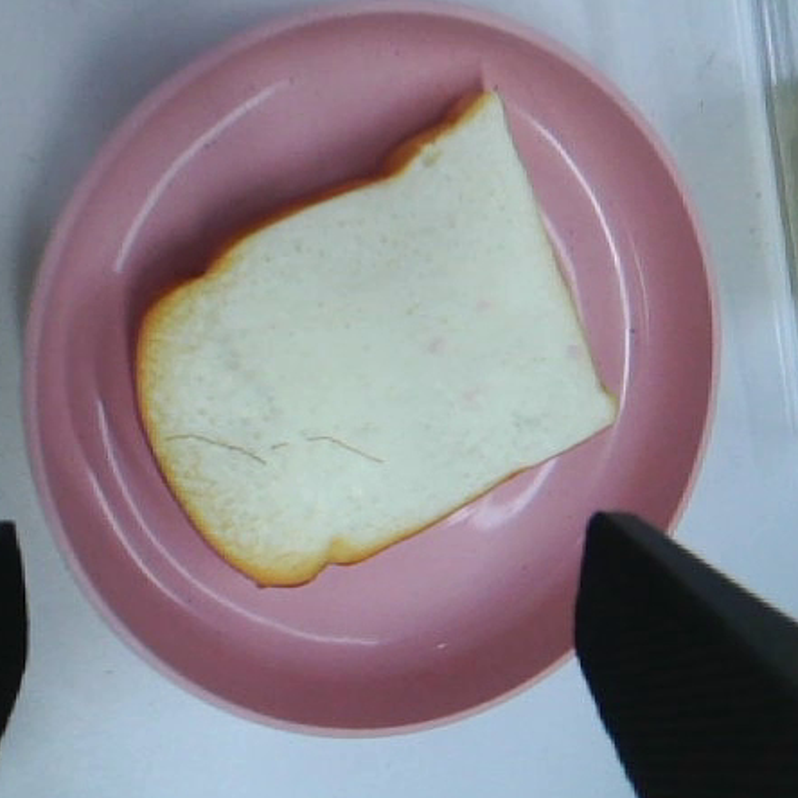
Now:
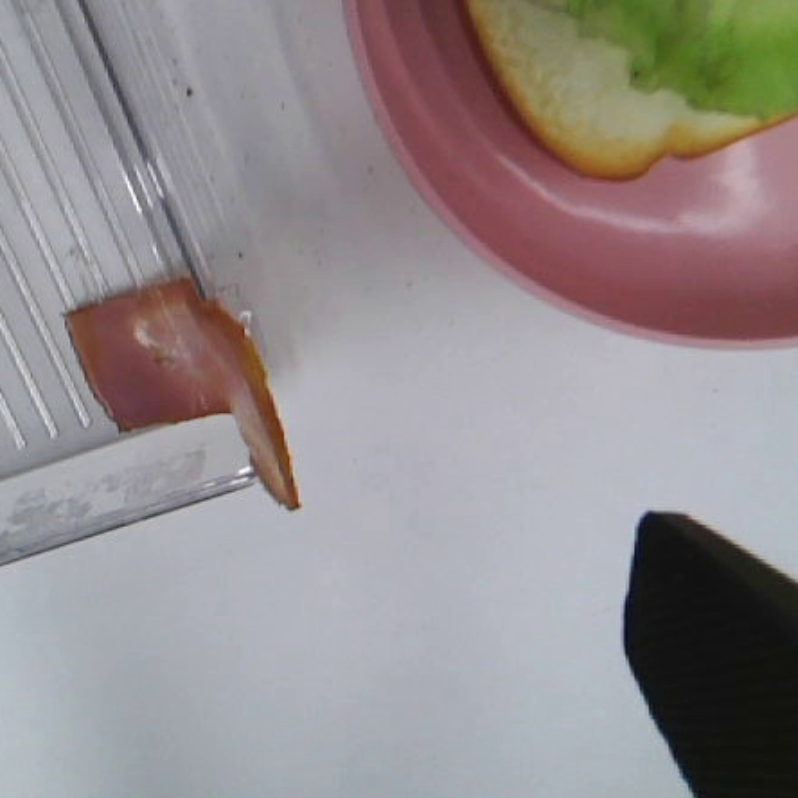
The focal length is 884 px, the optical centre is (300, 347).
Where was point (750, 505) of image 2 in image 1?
out of view
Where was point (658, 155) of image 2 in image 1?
[323, 564]
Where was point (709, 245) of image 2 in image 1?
[372, 619]
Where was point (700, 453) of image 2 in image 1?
[378, 792]
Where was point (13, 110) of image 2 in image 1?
out of view
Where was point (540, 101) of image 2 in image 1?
[220, 524]
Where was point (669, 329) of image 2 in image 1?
[341, 718]
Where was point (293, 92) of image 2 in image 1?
out of view
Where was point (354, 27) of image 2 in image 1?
[43, 472]
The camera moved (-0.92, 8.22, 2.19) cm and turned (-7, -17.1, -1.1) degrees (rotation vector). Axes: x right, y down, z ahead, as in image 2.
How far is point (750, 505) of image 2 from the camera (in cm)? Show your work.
In image 1: out of view, so can't triangulate
Depth by eye ≈ 28.1 cm
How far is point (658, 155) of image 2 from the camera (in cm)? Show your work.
In image 1: (323, 564)
Lens distortion: small
Corrected for the turn = (323, 564) rotated by (7, 17.1, 1.1) degrees = (591, 463)
Disparity in y = 463 - 155 = 308 px
Pixels from centre = 463 - 347 = 116 px
Depth = (focal length * move down - pixels from centre * move ahead) / disparity = (884 * 8.22 - 116 * 2.19) / 308 = (7266.48 - 254.04) / 308 = 7012.44 / 308 = 22.8 cm
